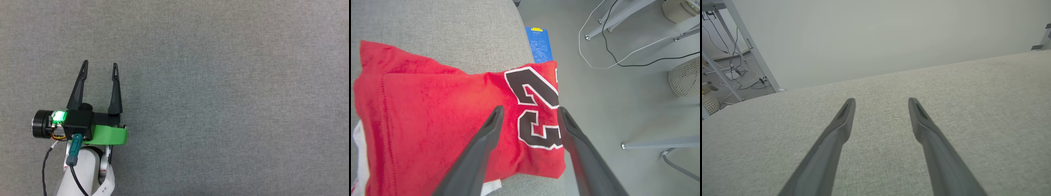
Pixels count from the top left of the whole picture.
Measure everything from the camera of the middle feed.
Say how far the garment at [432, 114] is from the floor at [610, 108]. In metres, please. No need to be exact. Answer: 1.00 m
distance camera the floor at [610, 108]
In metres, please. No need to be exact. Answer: 0.88 m
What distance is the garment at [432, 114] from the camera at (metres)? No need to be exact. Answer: 0.16 m
